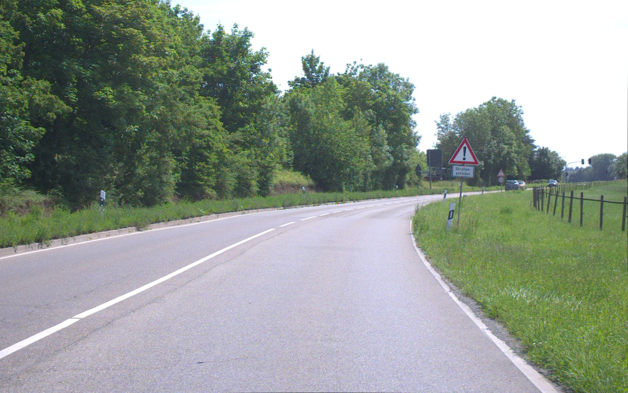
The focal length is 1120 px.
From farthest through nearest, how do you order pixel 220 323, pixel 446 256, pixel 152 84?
pixel 152 84
pixel 446 256
pixel 220 323

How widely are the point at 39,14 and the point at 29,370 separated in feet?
109

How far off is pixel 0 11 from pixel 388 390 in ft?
98.5

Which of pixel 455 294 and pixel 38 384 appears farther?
pixel 455 294

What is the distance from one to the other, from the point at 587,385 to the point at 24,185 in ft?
102

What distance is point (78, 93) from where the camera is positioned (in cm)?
4097

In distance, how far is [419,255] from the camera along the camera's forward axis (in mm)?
22385

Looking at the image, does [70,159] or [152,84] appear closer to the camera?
[70,159]

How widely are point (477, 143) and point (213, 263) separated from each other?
1350 cm

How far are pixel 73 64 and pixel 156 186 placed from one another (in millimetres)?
8227

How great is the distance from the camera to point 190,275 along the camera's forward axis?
1693cm

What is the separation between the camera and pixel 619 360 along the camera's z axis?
8014 millimetres

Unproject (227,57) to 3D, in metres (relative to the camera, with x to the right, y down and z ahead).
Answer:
(-5.39, -8.54, 71.39)

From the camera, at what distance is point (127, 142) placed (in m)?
46.3

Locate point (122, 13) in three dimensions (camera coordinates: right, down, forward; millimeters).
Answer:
(-7305, -6825, 43150)

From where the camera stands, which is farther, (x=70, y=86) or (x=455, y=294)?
(x=70, y=86)

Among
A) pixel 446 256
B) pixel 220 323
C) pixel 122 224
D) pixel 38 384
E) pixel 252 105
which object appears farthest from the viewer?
pixel 252 105

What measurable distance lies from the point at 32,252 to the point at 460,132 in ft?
45.7

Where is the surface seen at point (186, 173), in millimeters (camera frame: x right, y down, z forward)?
(-5781, -894, 51904)

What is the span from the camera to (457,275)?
17.7 m

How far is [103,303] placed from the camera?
1284cm

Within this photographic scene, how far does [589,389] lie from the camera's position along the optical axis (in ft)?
25.2

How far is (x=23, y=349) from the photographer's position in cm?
954
